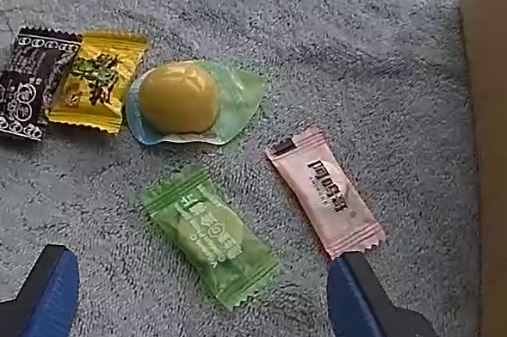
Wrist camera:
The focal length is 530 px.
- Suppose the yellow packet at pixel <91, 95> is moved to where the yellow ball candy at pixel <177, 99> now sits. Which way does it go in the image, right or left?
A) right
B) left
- A)
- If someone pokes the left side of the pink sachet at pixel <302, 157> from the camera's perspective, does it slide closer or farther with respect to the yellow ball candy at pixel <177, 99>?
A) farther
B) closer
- A)
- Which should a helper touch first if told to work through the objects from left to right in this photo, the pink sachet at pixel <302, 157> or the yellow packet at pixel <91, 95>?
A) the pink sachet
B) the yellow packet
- B)
